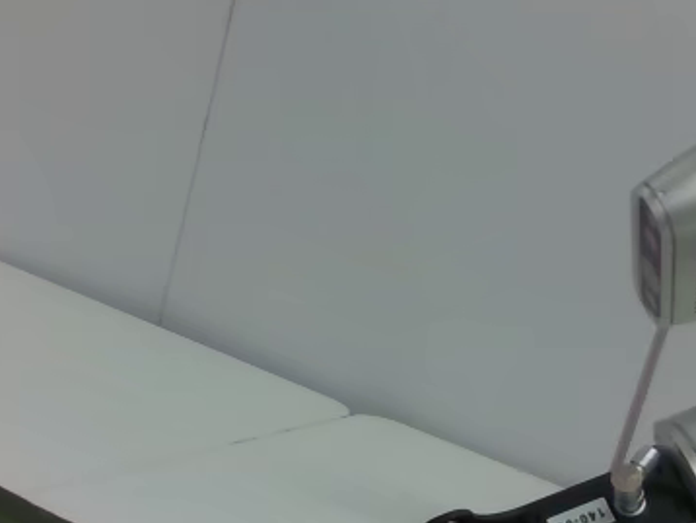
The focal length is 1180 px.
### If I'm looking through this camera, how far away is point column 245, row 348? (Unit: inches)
37.8

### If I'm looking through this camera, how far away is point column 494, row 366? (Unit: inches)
33.9

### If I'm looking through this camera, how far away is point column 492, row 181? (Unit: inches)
33.9

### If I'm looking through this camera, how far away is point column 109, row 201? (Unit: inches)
40.0

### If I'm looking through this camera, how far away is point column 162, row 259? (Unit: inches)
39.3

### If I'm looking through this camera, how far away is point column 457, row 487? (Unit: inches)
29.9

